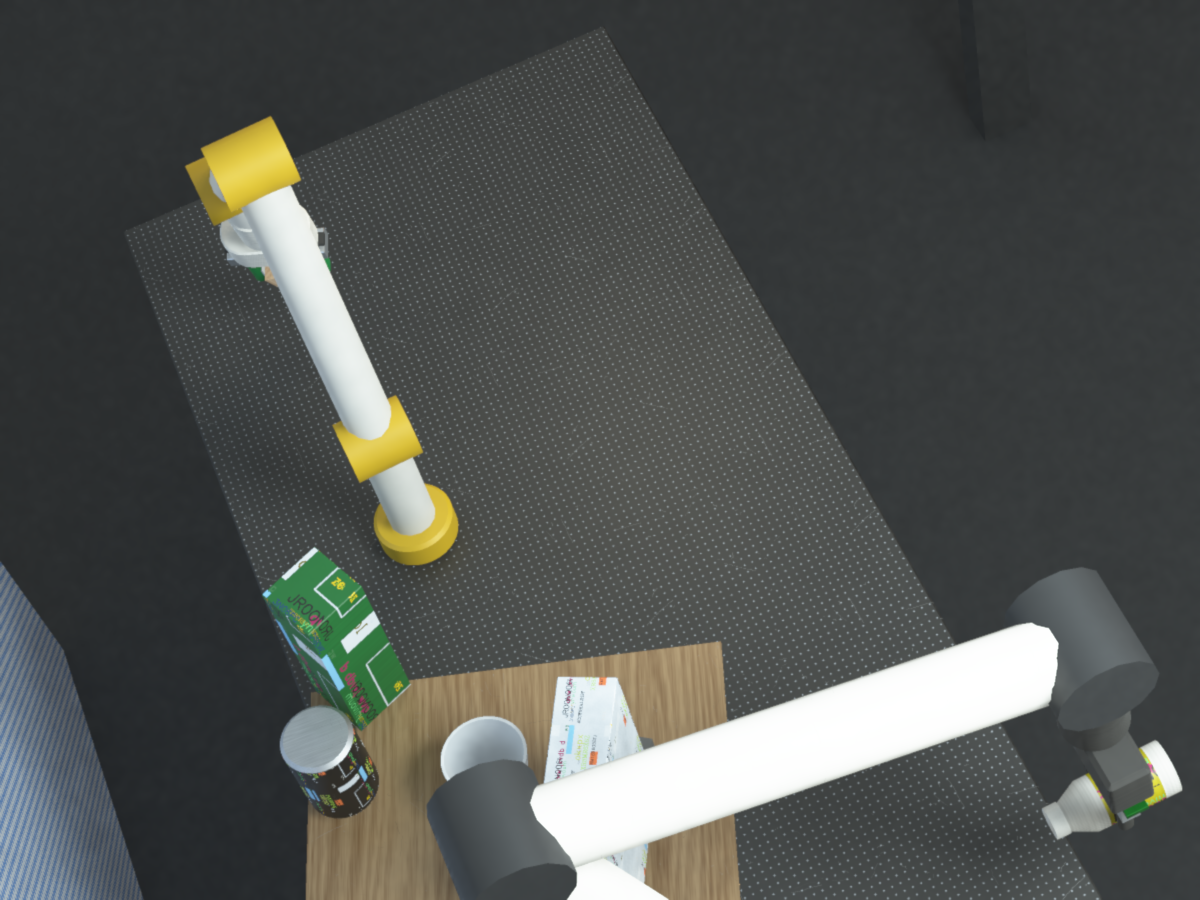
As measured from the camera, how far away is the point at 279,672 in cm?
364.0

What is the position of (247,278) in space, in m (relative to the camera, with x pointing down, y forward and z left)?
(-0.199, 3.058, 0.409)

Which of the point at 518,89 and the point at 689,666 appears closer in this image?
the point at 689,666

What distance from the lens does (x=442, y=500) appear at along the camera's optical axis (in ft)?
9.162

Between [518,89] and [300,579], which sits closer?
[300,579]

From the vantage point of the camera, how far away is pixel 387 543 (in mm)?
2777

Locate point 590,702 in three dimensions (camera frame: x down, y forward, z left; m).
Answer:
(0.231, 2.418, 0.009)

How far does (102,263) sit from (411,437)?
1.607 metres

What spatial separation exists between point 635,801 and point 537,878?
0.307ft

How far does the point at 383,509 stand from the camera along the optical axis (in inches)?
110.24

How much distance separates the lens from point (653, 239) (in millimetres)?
2981

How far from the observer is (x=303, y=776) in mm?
2567

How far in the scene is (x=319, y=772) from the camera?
255.5 centimetres

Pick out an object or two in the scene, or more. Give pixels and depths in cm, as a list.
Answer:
- can [329,762]: 255.4 cm

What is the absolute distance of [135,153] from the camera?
423.0 cm

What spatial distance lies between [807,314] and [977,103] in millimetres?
409

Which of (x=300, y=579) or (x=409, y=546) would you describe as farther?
(x=409, y=546)

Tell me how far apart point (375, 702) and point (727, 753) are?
2.571 feet
